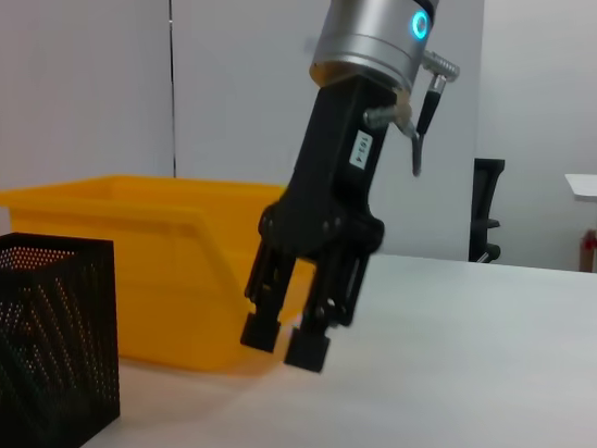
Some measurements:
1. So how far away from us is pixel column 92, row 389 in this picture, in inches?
About 15.0 in.
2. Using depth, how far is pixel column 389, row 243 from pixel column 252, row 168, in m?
Roughly 0.211 m.
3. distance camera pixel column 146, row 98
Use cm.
84.9 cm from the camera.
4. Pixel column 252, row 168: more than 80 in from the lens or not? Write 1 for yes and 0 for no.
0
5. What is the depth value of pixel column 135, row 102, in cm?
About 82.6 cm.
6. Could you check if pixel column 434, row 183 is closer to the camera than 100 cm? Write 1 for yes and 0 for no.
1
